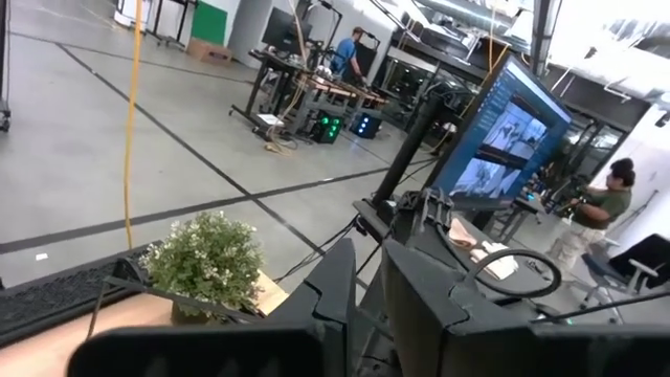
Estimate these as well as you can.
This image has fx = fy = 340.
true width of the potted plant: 155 mm
sensor-to-potted plant distance: 503 mm
